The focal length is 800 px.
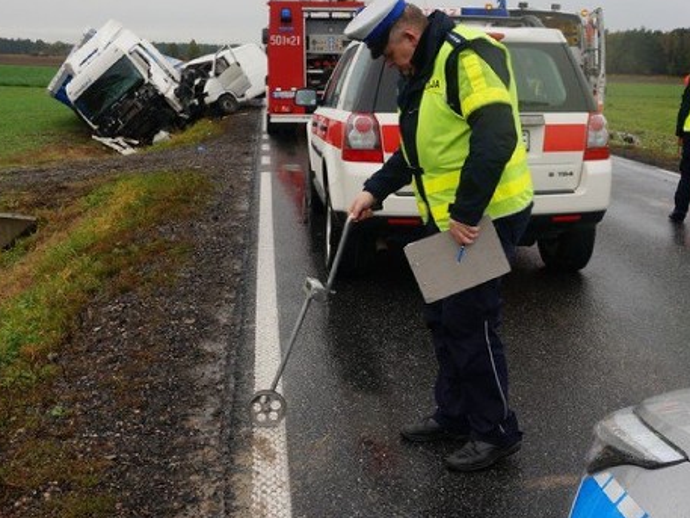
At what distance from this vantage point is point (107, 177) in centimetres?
1167

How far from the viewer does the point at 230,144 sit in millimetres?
15839

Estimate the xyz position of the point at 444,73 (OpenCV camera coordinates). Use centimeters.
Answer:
(40, -74, 314)

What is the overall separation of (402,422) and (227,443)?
2.81ft

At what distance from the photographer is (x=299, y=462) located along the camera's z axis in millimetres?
3517

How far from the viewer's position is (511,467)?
3.47m

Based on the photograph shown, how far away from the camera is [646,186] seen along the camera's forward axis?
11.1m

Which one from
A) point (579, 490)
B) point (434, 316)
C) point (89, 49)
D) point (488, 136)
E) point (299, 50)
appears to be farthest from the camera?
point (89, 49)

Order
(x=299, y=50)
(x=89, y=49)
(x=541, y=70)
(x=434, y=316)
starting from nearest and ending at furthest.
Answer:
(x=434, y=316)
(x=541, y=70)
(x=299, y=50)
(x=89, y=49)

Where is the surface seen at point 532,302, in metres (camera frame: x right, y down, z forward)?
(1.36, 0.31, 5.70)

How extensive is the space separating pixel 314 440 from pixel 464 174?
1.45 meters

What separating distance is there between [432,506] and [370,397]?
1.05 m

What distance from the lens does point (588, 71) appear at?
15.0 m

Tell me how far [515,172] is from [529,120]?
2.23 meters

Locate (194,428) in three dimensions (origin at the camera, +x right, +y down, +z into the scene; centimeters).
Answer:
(-70, 79, 375)

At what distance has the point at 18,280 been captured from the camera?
295 inches

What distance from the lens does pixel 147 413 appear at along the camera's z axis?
12.8ft

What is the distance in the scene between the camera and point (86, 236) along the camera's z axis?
7.63m

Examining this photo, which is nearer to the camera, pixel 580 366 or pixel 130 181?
pixel 580 366

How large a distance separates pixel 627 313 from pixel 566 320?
1.63ft

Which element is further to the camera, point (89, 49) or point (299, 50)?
point (89, 49)

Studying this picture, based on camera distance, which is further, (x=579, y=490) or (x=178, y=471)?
(x=178, y=471)

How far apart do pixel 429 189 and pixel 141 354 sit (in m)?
2.11
